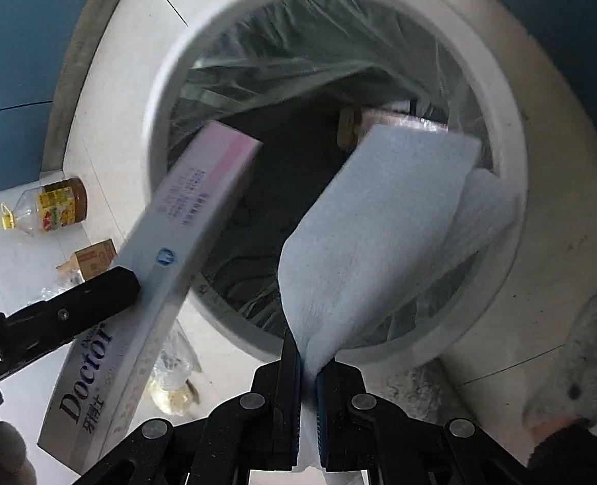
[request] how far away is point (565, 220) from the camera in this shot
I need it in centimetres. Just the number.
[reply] 25.4
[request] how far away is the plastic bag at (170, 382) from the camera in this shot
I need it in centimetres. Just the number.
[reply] 74.7
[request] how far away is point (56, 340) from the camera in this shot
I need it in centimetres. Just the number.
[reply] 12.8
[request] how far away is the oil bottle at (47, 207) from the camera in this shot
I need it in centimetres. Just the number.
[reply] 80.5
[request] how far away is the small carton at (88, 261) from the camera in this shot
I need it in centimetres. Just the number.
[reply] 80.3
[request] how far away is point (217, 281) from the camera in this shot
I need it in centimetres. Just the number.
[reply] 22.6
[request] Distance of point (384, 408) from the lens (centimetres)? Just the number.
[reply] 7.0
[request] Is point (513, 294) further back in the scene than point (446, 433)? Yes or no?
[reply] Yes
